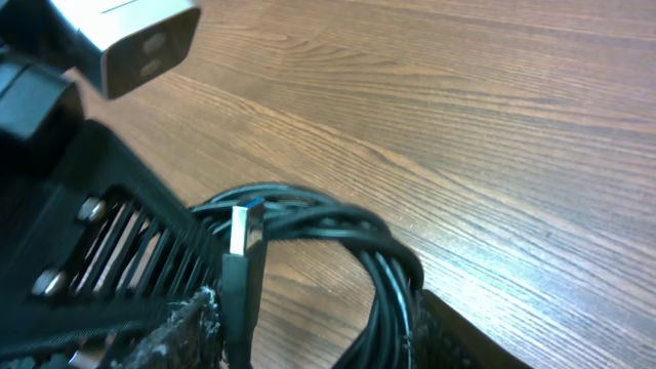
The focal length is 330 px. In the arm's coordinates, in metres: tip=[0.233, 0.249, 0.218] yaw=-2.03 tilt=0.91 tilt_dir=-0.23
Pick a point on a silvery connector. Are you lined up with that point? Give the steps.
Silvery connector: at (128, 36)
Where the gripper would land if lowered vertically: (397, 330)
Error right in the image ≈ -0.056 m
Error up in the image ≈ 0.079 m
Image right, in the arm's axes = (cos(yaw), sin(yaw)) = (cos(-2.03), sin(-2.03)) = (-0.443, -0.896)
Image up, in the arm's axes = (-sin(yaw), cos(yaw)) = (0.896, -0.443)
Move = error right * image right + error up * image up = -0.056 * (-0.443, -0.896) + 0.079 * (0.896, -0.443) = (0.096, 0.015) m
New position = tip + move = (0.233, 0.249) + (0.096, 0.015) = (0.329, 0.264) m
Length of the move = sqrt(0.096^2 + 0.015^2) = 0.097 m
Lined up (within 0.02 m)? 0.097 >= 0.02, so no
